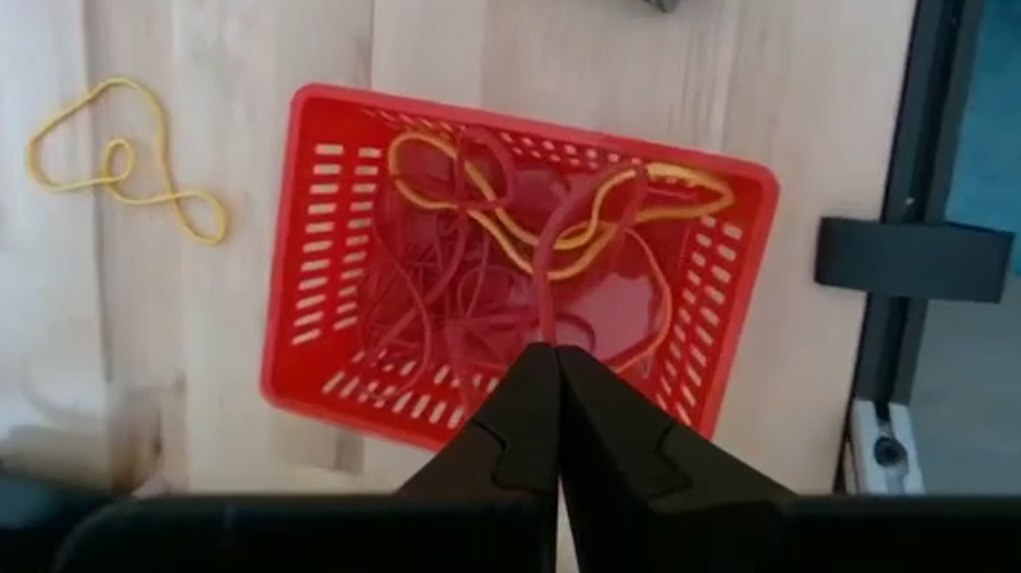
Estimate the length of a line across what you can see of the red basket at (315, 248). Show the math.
Real span ≈ 15.1 cm
Edges: (275, 248), (740, 332)
Apparent span = √((740 − 275)² + (332 − 248)²) = 473 px
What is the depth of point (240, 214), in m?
0.271
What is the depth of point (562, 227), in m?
0.236
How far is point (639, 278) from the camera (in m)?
0.237
